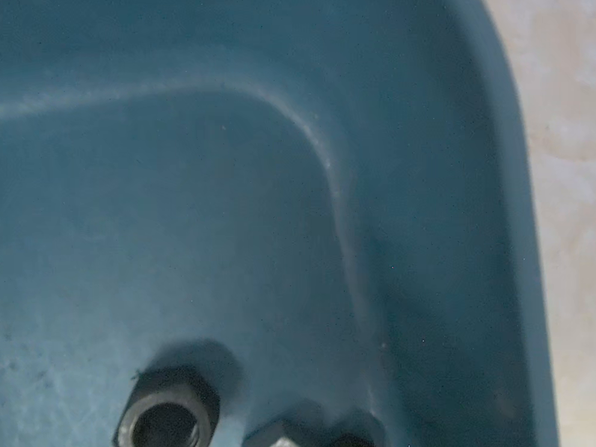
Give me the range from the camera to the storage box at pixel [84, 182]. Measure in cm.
The storage box at pixel [84, 182] sits about 11.4 centimeters away.
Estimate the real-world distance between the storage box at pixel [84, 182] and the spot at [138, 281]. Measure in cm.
They're about 2.8 centimeters apart.
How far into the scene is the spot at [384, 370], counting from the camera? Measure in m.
0.124 meters, roughly.
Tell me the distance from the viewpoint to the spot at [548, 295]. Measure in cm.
Approximately 13.8 centimeters.
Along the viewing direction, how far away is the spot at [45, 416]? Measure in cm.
The spot at [45, 416] sits about 11.7 centimeters away.
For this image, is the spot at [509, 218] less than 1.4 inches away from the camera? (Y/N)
N.
